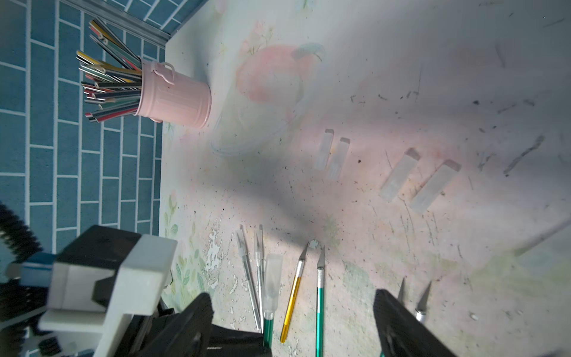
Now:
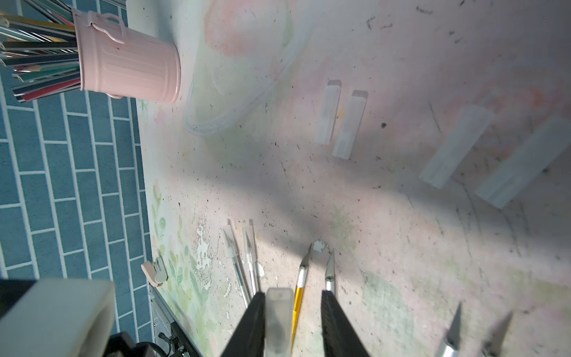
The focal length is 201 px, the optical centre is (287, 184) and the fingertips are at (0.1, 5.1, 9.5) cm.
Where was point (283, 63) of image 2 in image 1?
[295, 113]
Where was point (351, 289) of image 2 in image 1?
[335, 275]
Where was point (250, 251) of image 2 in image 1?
[259, 250]
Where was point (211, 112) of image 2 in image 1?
[234, 139]
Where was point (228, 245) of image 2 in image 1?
[240, 246]
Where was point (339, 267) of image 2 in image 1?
[327, 259]
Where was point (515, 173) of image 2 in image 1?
[429, 195]
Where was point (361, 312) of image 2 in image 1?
[342, 293]
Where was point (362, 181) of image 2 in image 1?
[345, 197]
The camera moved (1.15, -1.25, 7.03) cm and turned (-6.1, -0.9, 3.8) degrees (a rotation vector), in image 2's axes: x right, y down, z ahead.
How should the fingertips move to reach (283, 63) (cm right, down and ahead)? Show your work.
Same point in image 1: (295, 113)
Lens distortion: small
Corrected for the turn = (295, 113) rotated by (6.1, 0.9, -3.8) degrees = (293, 87)
Shift in y = 87 - 63 = 24 px
Pixels from centre = 87 - 184 = -97 px
Depth = (focal length * move down - pixels from centre * move ahead) / shift = (201 * (-1.25) - (-97) * 7.03) / 24 = (-251.25 - (-681.91)) / 24 = 430.66 / 24 = 17.9 cm
Right of the camera ~ -0.3 cm
Down from the camera ~ -10.0 cm
Offset = (right, down, depth) - fingertips = (-0.3, -10.0, 17.9) - (0.1, 5.1, 9.5) = (-0.4, -15.1, 8.4) cm
Between the fingers? no
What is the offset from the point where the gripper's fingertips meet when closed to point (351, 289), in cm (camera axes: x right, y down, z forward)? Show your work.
Same point in image 1: (335, 275)
Lens distortion: small
Corrected for the turn = (335, 275) rotated by (6.1, 0.9, -3.8) degrees = (341, 247)
Shift in y = 247 - 289 = -42 px
Pixels from centre = 247 - 184 = 63 px
Depth = (focal length * move down - pixels from centre * move ahead) / shift = (201 * (-1.25) - 63 * 7.03) / (-42) = (-251.25 - 442.89) / (-42) = -694.14 / (-42) = 16.5 cm
Right of the camera ~ 5.2 cm
Down from the camera ~ 8.0 cm
Offset = (right, down, depth) - fingertips = (5.2, 8.0, 16.5) - (0.1, 5.1, 9.5) = (5.1, 2.9, 7.0) cm
Between the fingers? no
